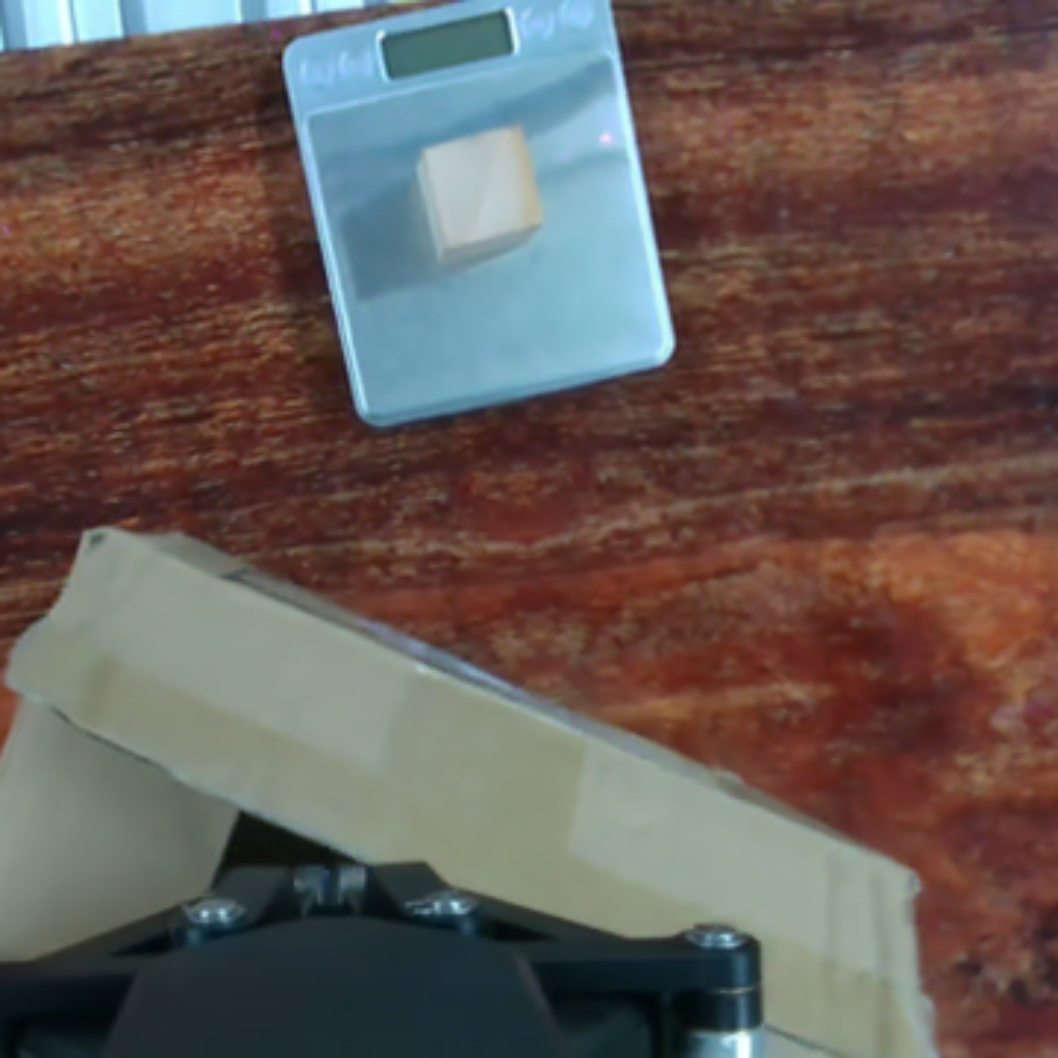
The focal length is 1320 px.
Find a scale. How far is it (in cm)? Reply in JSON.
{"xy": [456, 101], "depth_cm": 43.2}
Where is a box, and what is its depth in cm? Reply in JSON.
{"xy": [227, 700], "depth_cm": 28.8}
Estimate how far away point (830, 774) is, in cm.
45.4
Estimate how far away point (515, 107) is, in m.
0.431
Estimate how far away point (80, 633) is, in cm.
28.7
